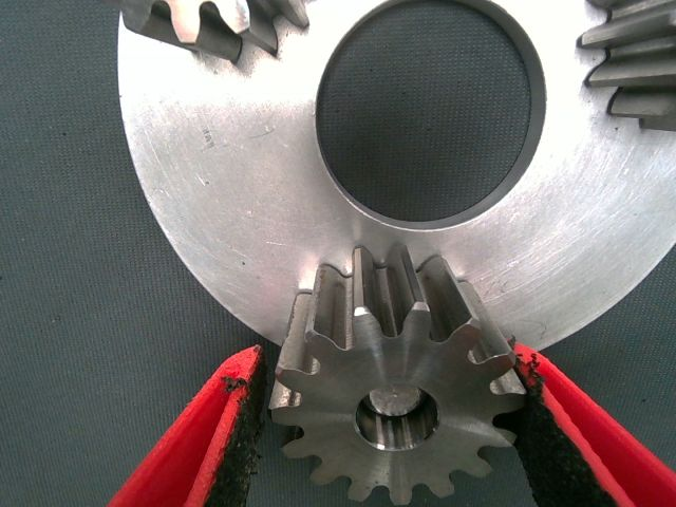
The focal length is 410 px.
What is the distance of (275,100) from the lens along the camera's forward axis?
9.0cm

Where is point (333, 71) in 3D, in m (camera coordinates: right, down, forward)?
(-0.003, -0.040, 0.092)

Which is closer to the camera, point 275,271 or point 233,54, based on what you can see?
point 233,54

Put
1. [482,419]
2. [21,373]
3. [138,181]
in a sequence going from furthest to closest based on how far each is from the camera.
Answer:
[21,373]
[138,181]
[482,419]

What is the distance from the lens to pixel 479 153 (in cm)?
10.0

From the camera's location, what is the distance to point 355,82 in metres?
0.094

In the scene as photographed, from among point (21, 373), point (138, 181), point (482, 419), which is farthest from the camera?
point (21, 373)

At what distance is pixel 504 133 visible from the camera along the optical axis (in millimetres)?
98

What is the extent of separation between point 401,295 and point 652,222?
6.9 centimetres

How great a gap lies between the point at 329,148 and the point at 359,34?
0.085 ft

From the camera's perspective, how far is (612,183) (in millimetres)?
96

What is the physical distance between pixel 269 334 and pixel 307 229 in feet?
0.108

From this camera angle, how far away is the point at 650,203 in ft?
0.320

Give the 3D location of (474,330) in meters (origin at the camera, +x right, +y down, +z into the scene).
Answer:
(0.023, 0.015, 0.072)

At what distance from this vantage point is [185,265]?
11.1 centimetres

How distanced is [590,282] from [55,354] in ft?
0.509

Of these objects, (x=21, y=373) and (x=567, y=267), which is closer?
(x=567, y=267)

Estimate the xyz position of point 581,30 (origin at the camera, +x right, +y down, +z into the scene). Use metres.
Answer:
(0.050, -0.046, 0.084)

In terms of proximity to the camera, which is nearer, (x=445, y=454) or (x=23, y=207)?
(x=445, y=454)

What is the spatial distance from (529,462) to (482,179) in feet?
0.209

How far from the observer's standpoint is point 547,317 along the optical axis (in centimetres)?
10.8

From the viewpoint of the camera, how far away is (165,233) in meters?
0.107

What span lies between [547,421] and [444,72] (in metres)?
0.076
